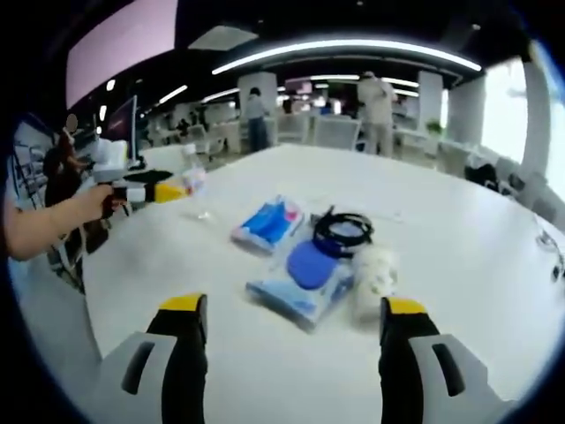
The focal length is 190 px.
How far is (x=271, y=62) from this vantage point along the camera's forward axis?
13.190 feet

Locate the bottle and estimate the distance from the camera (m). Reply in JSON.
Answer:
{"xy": [192, 181], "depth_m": 0.365}

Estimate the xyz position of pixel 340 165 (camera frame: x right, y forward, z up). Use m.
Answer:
(0.194, 0.709, 0.197)

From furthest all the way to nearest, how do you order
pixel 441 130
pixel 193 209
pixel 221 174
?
pixel 441 130 → pixel 221 174 → pixel 193 209

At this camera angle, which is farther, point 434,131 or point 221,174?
point 434,131

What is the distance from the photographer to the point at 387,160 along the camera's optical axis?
794mm

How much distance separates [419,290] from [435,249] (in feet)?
0.40

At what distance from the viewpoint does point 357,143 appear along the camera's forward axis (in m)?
2.25

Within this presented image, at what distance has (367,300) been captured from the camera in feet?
0.59

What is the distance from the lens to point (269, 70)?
14.210 feet

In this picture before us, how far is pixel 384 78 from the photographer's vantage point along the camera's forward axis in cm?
373.6

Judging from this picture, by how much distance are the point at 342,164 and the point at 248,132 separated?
317.8cm

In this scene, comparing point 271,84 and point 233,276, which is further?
point 271,84

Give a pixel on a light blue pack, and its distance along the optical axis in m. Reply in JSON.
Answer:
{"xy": [300, 296], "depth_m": 0.227}

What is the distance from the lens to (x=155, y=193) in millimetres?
241

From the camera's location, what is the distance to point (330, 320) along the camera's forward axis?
206mm

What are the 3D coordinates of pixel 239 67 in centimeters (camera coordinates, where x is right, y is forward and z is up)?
(-148.7, 397.8, 424.0)

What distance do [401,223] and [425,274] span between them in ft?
0.48

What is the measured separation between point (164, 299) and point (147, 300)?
0.119 ft
